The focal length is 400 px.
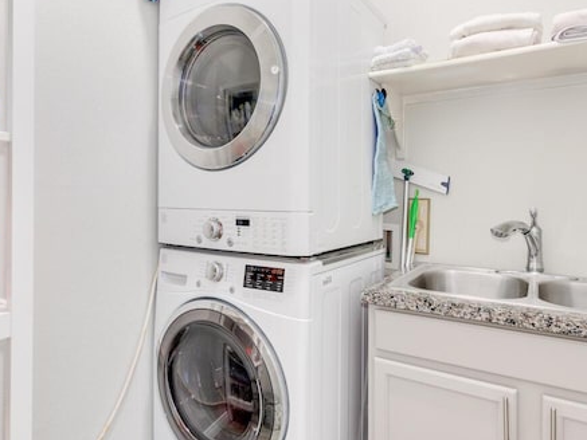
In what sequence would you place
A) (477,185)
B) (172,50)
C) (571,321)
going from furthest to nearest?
1. (477,185)
2. (172,50)
3. (571,321)

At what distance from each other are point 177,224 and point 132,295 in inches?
13.4

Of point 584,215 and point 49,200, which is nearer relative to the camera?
point 49,200

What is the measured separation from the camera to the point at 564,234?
1672mm

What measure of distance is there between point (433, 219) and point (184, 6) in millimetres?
1432

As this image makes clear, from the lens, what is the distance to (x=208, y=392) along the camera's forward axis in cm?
157

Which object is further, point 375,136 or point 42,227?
point 375,136

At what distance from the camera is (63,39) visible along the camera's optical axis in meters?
1.33

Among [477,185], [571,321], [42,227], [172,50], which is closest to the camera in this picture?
[571,321]

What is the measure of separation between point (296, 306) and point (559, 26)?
4.14 feet

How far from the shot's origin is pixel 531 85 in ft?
5.60

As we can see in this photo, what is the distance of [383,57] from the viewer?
1.65m

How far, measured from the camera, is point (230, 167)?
4.58 ft

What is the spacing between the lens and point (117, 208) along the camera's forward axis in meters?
1.53

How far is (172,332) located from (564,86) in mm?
1855

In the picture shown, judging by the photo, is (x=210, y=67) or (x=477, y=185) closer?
(x=210, y=67)

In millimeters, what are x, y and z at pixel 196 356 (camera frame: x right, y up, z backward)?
(-376, -525, -1574)

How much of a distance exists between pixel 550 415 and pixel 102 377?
4.81 feet

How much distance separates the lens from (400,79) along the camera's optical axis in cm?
171

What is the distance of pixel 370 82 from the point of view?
5.57 feet

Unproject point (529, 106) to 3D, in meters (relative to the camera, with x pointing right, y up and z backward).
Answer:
(1.01, 0.49, -1.72)

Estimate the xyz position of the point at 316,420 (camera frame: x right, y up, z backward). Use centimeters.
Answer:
(7, -64, -132)

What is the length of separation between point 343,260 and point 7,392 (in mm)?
1049
